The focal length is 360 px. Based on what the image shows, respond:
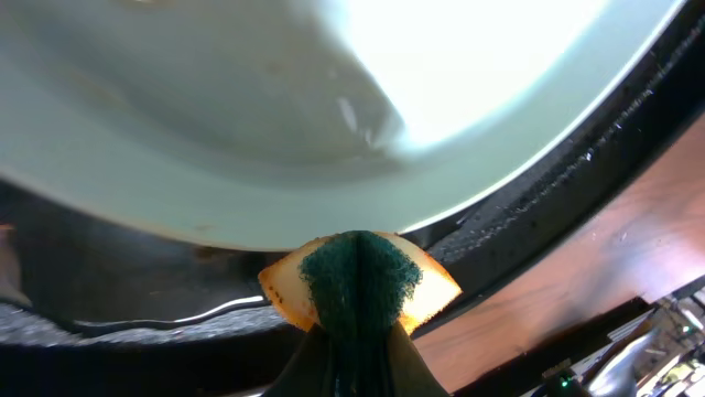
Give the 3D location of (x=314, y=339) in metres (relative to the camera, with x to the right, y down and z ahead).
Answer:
(-0.009, 0.032, 0.082)

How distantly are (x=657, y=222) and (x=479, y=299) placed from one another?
0.248 metres

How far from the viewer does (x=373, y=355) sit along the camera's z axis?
0.076 meters

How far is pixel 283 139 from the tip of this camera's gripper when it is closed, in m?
0.053

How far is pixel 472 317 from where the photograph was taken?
247mm

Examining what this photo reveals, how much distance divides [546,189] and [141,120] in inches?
6.90

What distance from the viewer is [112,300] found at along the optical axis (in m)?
0.103

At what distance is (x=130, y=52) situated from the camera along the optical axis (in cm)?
7.0

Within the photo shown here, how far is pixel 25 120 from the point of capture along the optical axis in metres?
0.063

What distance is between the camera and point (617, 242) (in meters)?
0.294

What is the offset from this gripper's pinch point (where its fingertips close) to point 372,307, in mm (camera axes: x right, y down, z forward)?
(5, -10, -17)

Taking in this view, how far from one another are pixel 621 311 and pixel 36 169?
0.578m

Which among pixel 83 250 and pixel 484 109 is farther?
pixel 484 109

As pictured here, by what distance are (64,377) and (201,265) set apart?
51 mm

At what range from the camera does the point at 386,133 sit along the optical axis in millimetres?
112

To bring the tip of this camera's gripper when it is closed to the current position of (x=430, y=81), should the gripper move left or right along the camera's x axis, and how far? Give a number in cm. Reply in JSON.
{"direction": "right", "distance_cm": 2.4}

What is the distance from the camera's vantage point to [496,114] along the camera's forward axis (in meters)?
0.123

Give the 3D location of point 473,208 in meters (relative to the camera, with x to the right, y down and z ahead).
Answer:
(0.053, 0.004, 0.161)

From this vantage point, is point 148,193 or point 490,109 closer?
point 148,193

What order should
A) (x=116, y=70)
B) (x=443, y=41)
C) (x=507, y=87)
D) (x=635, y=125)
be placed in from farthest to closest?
(x=635, y=125) > (x=507, y=87) > (x=443, y=41) > (x=116, y=70)

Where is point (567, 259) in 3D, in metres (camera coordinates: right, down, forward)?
(0.159, 0.045, 0.266)

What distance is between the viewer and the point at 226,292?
4.82 inches

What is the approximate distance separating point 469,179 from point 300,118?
0.191 ft

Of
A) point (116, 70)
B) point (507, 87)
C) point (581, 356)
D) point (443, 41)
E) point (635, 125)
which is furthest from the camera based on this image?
point (581, 356)

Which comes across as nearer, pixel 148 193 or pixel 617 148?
pixel 148 193

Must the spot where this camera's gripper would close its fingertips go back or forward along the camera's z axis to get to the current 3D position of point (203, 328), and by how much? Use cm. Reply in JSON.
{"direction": "forward", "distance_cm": 3.2}

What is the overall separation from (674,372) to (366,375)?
2.509 metres
